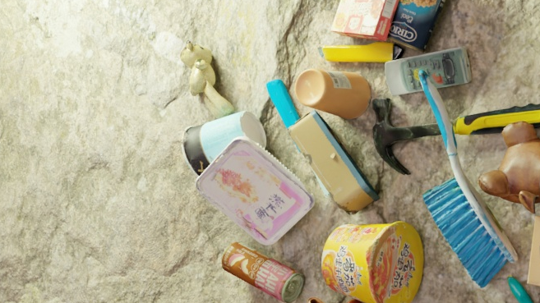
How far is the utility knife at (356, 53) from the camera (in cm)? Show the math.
Edge pixels: (319, 52), (403, 52)
Physical size parallel to the image plane ≈ 13.8 cm
Apparent size = 403 − 319 = 84 px
Focal length ≈ 750 px
Depth = focal length × physical size / apparent size = 750 × 13.8 / 84 = 123.2 cm
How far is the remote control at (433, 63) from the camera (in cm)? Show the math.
Edge pixels: (385, 79), (469, 64)
Physical size parallel to the image plane ≈ 13.1 cm
Apparent size = √((469 − 385)² + (79 − 64)²) = 85 px
Depth = focal length × physical size / apparent size = 750 × 13.1 / 85 = 115.6 cm
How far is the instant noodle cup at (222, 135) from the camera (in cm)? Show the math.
Edge pixels: (185, 155), (261, 123)
Physical size parallel to the image plane ≈ 14.6 cm
Apparent size = √((261 − 185)² + (155 − 123)²) = 82 px
Depth = focal length × physical size / apparent size = 750 × 14.6 / 82 = 133.5 cm
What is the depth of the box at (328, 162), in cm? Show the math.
Edge pixels: (299, 119), (363, 208)
Physical size parallel to the image plane ≈ 17.6 cm
Apparent size = √((363 − 299)² + (208 − 119)²) = 110 px
Depth = focal length × physical size / apparent size = 750 × 17.6 / 110 = 120.0 cm
